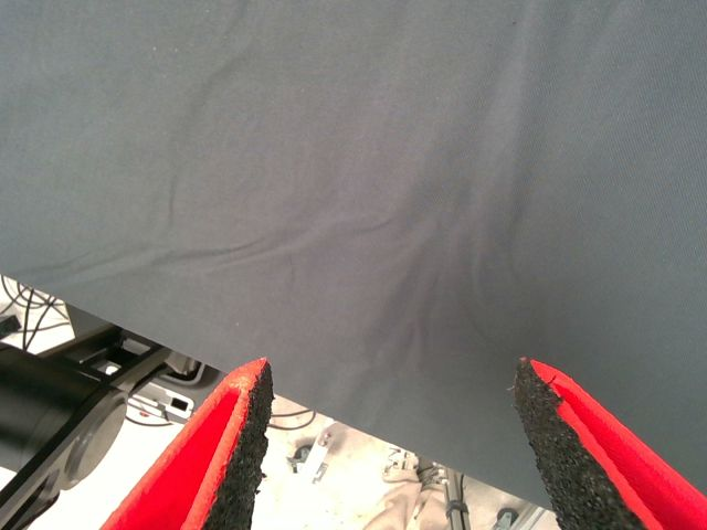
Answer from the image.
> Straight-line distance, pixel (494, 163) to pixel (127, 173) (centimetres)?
20.6 cm
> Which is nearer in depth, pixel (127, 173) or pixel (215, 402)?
Pixel (215, 402)
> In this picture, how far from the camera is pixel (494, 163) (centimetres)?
22.9 cm
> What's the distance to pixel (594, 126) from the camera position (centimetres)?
22.0 cm
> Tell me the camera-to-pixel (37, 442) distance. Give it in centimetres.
47.1 cm
